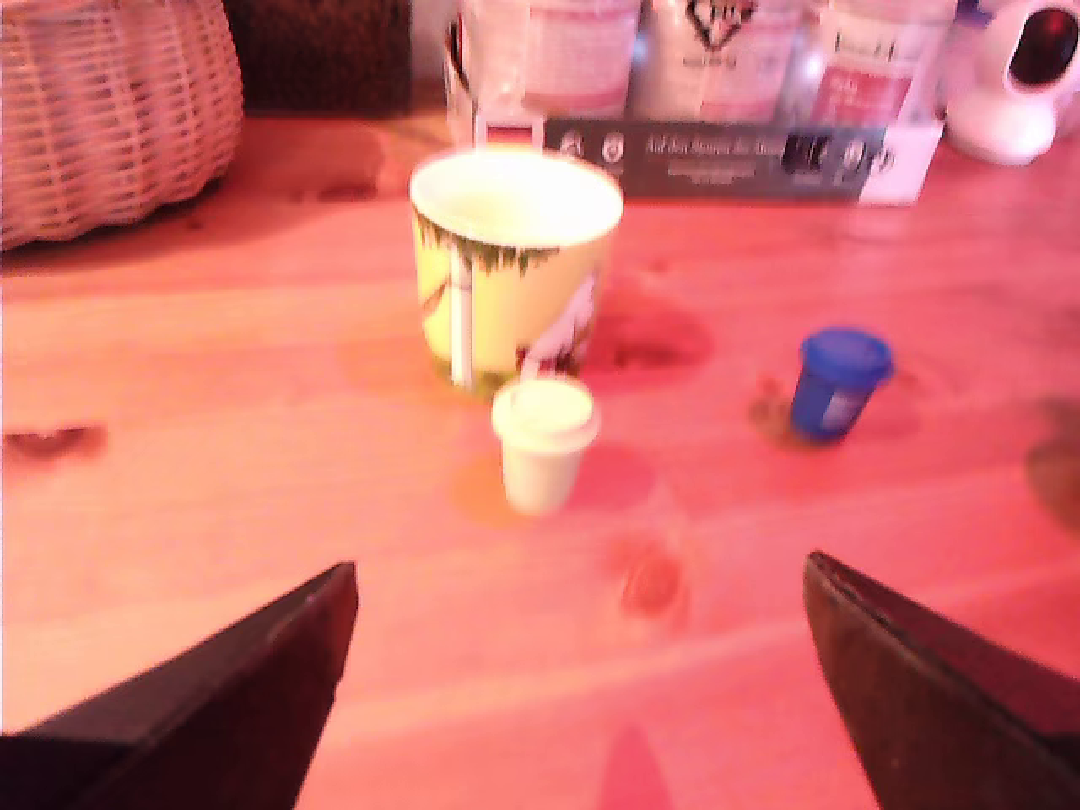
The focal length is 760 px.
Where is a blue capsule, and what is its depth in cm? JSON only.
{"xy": [837, 382], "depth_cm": 29.4}
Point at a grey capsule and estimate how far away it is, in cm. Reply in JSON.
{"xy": [544, 442], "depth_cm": 24.7}
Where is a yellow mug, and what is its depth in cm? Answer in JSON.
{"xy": [515, 262], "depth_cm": 27.0}
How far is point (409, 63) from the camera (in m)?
0.55
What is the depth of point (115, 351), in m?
0.32
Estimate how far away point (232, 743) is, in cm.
9.1
